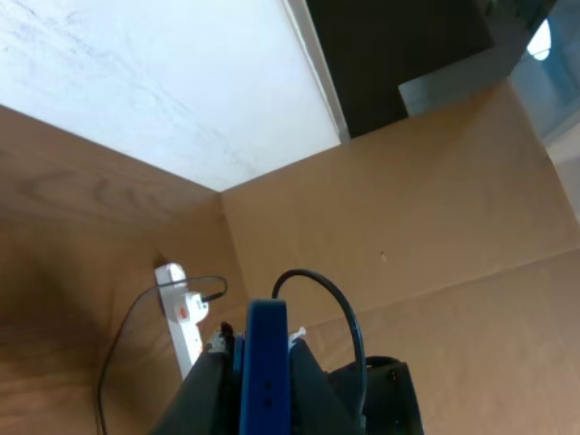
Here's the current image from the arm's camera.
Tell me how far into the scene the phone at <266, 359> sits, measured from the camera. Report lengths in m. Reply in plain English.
The phone at <266, 359> is at a depth of 0.078 m.
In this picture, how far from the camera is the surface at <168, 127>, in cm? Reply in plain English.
The surface at <168, 127> sits 71.0 cm from the camera.
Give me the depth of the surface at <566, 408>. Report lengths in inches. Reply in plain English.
The surface at <566, 408> sits 35.6 in from the camera.
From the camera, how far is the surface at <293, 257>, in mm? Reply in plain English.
The range from the camera to the surface at <293, 257> is 1107 mm.
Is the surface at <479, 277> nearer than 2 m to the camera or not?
Yep
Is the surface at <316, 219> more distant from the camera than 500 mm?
Yep
